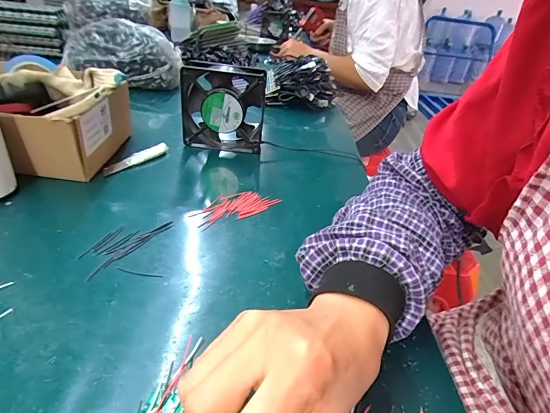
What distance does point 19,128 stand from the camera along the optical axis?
40.3cm

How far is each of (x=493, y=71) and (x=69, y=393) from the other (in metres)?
0.37

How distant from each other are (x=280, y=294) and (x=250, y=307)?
0.03m

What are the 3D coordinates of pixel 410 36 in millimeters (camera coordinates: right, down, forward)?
(374, -470, 992)

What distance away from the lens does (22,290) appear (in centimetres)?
30.0

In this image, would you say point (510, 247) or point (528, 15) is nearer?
point (528, 15)

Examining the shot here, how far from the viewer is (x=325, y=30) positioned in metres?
1.21

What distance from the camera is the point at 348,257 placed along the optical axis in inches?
10.73

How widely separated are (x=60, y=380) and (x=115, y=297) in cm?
7.4

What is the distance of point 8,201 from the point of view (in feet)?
1.29

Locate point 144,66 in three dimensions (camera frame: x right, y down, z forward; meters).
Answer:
(-0.269, -0.290, 0.743)

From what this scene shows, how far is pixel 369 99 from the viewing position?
111.1 centimetres

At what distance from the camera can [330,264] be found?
28.6 centimetres

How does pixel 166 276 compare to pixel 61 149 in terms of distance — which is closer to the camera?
pixel 166 276

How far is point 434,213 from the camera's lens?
0.32 m

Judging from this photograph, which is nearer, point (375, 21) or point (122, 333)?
point (122, 333)

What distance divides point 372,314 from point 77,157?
39.8 cm

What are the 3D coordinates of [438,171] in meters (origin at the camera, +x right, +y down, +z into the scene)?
(0.143, -0.030, 0.312)

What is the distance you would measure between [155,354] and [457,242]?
278 millimetres

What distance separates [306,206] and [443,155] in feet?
0.60

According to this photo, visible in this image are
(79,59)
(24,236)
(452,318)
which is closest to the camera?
(24,236)

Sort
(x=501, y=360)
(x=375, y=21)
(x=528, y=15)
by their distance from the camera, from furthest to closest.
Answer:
(x=375, y=21) → (x=501, y=360) → (x=528, y=15)

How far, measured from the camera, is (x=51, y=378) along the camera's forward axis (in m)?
0.24
